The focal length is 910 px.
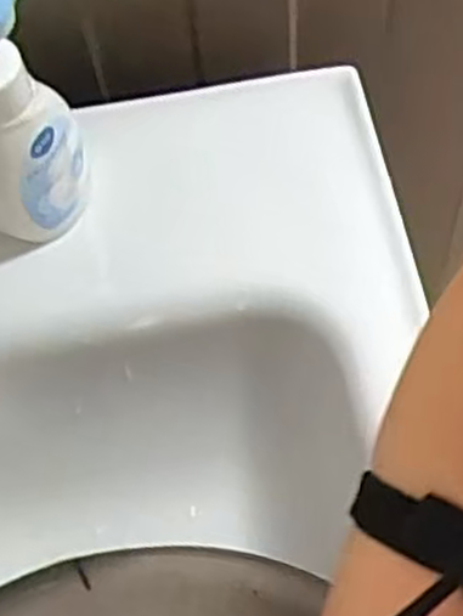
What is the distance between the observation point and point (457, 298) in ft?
1.045

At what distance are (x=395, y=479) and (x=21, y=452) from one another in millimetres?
375

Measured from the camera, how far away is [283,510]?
0.662 m

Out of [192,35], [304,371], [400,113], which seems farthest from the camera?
[400,113]

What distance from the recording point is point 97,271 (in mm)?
683

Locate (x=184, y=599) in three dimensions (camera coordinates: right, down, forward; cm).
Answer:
(-2.7, 16.4, 49.7)

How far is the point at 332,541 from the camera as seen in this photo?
66.7 centimetres

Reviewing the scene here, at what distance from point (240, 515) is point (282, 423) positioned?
79 millimetres

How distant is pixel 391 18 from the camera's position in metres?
0.748

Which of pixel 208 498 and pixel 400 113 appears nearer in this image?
pixel 208 498

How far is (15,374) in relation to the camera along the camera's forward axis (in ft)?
2.012

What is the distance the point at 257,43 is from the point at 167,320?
27.7 centimetres

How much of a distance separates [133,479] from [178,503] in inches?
1.49

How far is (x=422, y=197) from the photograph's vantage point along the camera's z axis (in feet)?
2.875

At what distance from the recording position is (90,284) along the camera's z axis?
2.242 feet

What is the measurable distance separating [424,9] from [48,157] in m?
0.345

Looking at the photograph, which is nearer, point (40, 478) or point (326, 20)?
point (40, 478)

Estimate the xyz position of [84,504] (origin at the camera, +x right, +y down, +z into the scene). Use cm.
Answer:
(-10.6, 14.2, 65.0)

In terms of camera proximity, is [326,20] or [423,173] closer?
[326,20]

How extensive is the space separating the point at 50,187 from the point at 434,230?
1.442ft

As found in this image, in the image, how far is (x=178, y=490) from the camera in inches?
25.79

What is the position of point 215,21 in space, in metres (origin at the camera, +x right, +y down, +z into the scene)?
(-0.011, -0.222, 0.737)

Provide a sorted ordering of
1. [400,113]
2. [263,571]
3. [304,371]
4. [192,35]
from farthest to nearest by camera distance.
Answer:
[400,113]
[192,35]
[304,371]
[263,571]
